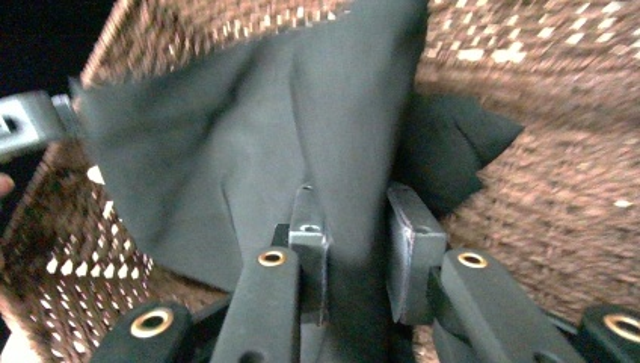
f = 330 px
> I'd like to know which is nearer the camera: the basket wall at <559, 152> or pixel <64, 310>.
I'd say the basket wall at <559, 152>.
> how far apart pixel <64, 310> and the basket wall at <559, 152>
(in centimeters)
Estimated: 31.9 cm.
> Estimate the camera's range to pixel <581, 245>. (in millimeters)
About 156 mm.
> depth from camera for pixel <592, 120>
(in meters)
Roughly 0.169 m from the viewpoint.
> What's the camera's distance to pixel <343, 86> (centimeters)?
8.1 cm from the camera.
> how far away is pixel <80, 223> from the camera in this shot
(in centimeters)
I'd estimate 26.6 cm.
